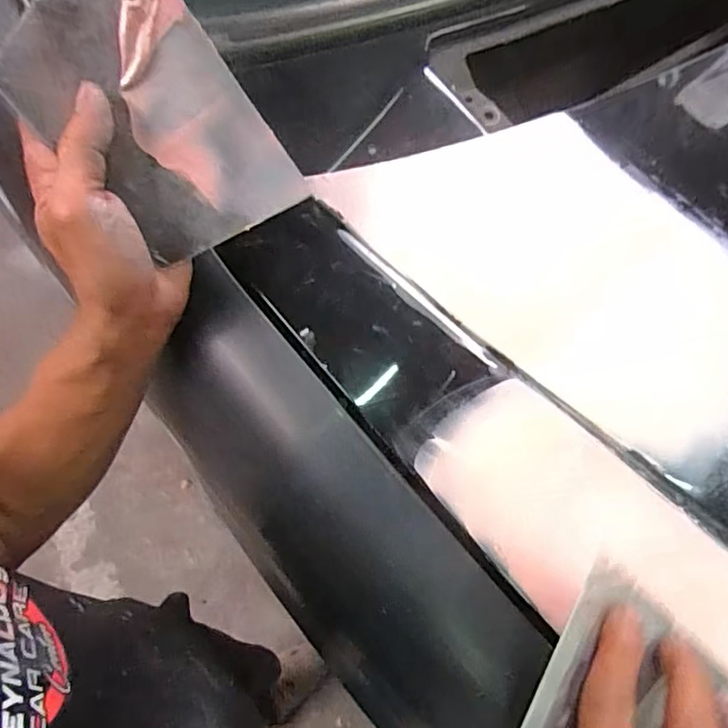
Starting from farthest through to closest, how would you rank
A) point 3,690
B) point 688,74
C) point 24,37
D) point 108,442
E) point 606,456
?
1. point 688,74
2. point 108,442
3. point 606,456
4. point 24,37
5. point 3,690

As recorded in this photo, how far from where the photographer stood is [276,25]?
0.395 meters

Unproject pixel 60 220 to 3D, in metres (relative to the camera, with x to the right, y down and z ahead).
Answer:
(-0.143, -0.064, 0.276)

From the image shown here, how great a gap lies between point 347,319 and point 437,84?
0.189m

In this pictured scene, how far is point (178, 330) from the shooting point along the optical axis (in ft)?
1.176

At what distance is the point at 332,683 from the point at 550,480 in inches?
42.92

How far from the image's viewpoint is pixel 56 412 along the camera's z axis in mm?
343

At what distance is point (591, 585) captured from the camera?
0.767 feet

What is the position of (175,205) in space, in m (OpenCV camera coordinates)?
(-0.100, -0.081, 0.312)

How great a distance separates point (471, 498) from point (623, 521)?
0.295ft

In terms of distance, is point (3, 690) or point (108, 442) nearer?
point (3, 690)

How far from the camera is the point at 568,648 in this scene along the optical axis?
8.89 inches

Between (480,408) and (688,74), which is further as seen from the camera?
(688,74)

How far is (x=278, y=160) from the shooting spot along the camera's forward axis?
12.41 inches

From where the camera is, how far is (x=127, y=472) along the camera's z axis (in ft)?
4.699

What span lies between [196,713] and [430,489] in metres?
0.200

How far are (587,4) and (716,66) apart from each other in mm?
107

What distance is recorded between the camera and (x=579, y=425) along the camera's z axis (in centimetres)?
32.4

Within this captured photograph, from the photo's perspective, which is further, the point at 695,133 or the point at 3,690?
the point at 695,133

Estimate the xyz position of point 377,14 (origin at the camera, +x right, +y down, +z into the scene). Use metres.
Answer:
(0.010, -0.230, 0.407)

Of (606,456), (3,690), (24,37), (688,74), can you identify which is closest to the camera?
(3,690)

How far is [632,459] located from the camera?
31.6 cm

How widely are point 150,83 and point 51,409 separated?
193 millimetres
